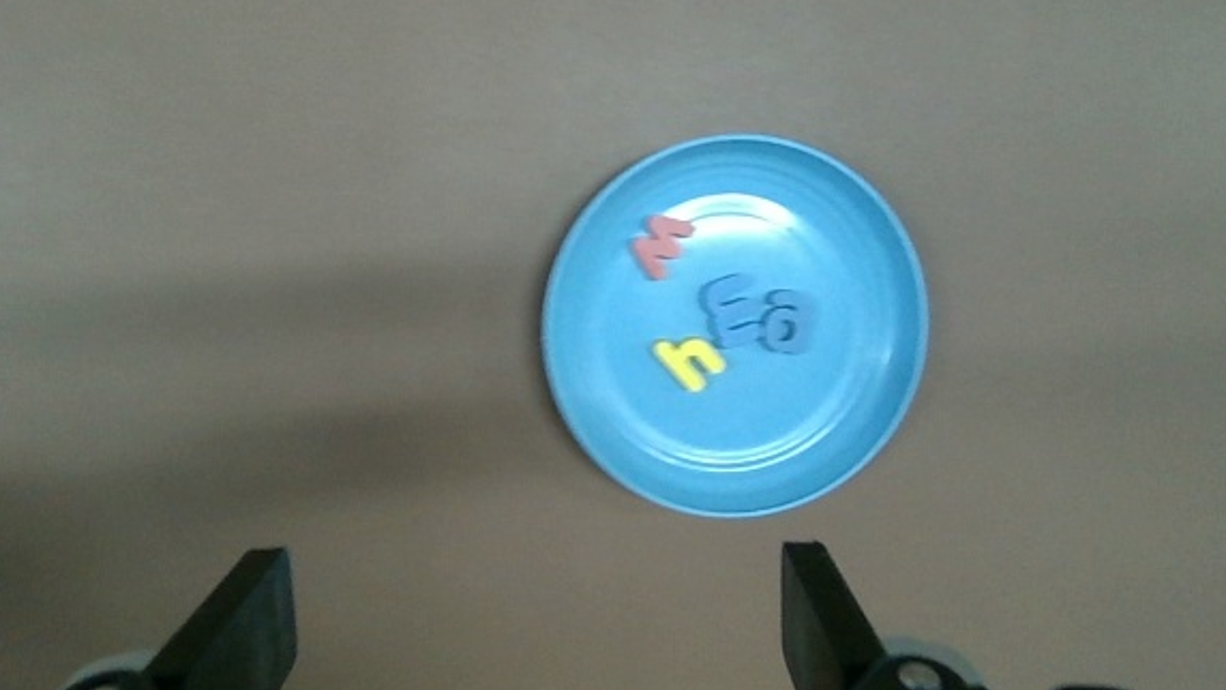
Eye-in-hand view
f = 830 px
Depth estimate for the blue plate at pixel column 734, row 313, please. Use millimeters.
Its depth is about 439 millimeters.
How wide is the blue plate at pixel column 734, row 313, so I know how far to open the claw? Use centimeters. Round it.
About 20 centimeters.
